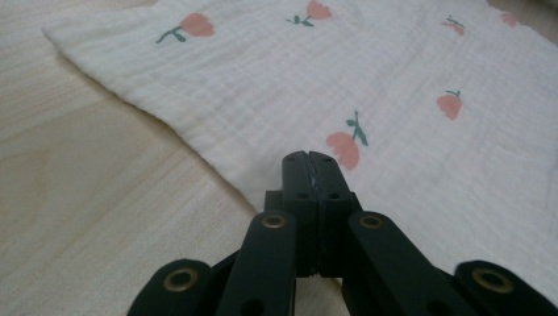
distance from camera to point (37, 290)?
approx. 0.082 m

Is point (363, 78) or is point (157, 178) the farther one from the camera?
point (363, 78)

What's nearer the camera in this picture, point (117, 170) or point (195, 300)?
point (195, 300)

